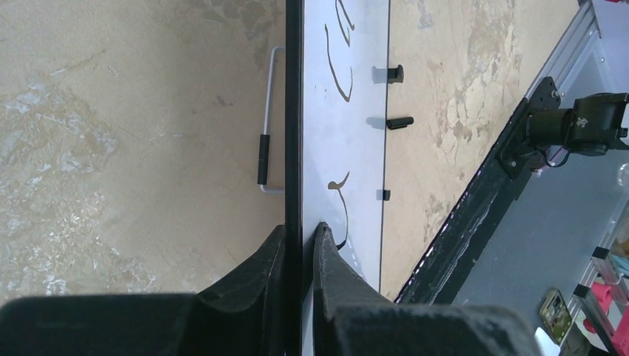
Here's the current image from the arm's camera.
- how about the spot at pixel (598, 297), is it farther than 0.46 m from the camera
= Yes.
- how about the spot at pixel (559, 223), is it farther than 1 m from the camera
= No.
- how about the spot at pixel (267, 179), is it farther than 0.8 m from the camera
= No.
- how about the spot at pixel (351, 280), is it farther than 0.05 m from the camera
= Yes.
